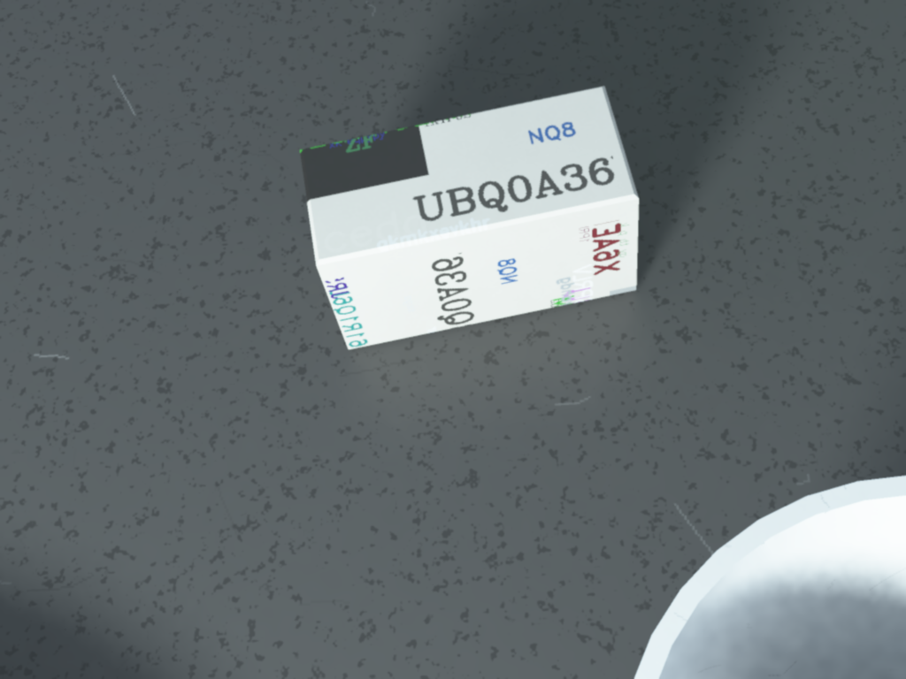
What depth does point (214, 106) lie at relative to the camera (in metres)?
0.349

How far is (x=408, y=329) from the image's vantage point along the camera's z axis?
30.4 centimetres

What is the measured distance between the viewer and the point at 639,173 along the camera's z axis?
1.061 ft

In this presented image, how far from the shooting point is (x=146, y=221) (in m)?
0.333

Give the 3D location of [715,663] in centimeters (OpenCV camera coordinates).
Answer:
(4.1, 5.0, 19.9)

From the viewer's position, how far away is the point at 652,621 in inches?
10.57

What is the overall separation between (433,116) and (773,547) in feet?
0.611

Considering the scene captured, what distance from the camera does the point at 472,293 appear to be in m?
0.295

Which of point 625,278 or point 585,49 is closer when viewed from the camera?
point 625,278

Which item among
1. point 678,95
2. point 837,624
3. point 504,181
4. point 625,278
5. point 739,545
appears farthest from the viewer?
point 678,95

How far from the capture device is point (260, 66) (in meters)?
0.354

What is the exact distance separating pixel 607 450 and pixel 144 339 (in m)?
0.117

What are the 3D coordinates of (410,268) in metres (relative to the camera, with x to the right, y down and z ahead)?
(-0.009, -0.016, 0.281)

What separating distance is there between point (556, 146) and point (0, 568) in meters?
0.157

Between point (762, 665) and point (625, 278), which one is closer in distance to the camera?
point (762, 665)

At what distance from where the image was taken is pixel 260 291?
0.319m

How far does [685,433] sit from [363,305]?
0.078 metres
